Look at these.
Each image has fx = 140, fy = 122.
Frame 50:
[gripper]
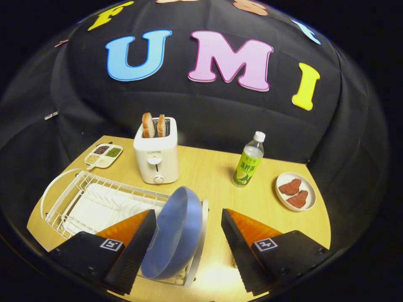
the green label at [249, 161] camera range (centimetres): 36.6
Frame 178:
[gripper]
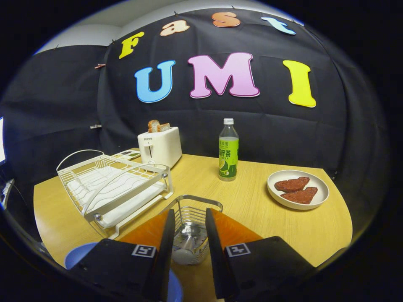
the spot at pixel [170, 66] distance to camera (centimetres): 63.0
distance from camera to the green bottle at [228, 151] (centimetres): 38.4
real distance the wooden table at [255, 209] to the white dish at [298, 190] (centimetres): 15.2
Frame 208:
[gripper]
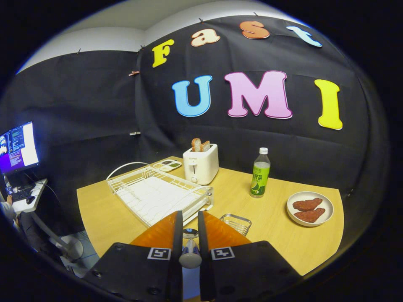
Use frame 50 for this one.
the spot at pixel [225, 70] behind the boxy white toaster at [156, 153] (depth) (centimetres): 11.9
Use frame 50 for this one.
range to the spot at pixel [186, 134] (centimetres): 62.3
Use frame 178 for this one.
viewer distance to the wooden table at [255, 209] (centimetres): 27.2
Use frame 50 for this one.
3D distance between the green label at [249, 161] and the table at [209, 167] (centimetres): 17.7
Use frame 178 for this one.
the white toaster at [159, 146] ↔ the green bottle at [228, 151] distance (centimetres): 23.0
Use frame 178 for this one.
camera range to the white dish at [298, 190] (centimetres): 29.8
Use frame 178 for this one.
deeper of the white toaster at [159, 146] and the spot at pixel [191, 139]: spot at pixel [191, 139]
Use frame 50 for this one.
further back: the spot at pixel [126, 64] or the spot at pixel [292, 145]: spot at pixel [292, 145]
